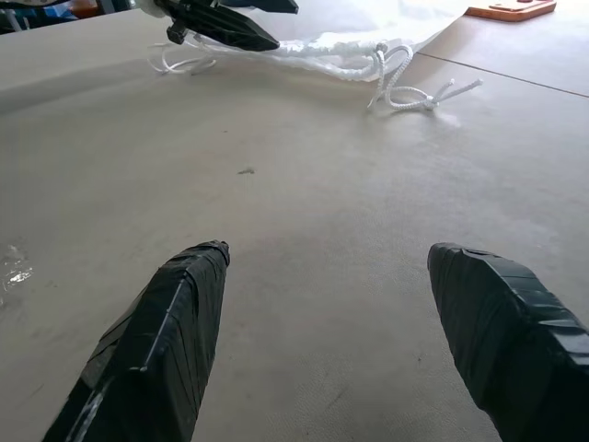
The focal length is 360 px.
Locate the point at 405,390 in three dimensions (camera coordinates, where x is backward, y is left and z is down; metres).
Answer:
(-0.112, -0.036, 0.051)

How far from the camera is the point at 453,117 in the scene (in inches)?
9.50

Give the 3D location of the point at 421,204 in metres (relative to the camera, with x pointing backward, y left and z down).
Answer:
(-0.179, -0.065, -0.011)

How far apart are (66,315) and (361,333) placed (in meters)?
0.115

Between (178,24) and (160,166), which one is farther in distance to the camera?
(178,24)

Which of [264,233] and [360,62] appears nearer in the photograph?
[264,233]

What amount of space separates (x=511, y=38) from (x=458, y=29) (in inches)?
2.13

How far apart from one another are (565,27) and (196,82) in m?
0.371

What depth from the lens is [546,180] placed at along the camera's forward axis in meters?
0.187

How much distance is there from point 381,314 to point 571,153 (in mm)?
160

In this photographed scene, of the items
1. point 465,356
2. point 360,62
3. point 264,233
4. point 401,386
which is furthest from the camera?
point 360,62

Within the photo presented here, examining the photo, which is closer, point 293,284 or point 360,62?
point 293,284

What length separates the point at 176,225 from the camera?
0.180 metres

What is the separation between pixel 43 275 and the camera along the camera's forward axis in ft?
0.528

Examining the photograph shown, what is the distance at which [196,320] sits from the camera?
73 mm

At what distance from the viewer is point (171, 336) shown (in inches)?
2.40

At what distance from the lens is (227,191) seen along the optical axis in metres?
0.197

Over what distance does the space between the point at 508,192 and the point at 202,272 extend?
0.548 ft

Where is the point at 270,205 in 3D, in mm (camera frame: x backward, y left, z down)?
(-185, 10, -10)

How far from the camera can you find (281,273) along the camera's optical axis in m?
0.152

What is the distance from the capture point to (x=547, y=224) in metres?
0.164

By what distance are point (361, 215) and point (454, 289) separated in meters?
0.092

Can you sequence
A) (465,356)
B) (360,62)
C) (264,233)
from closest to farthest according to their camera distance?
(465,356)
(264,233)
(360,62)
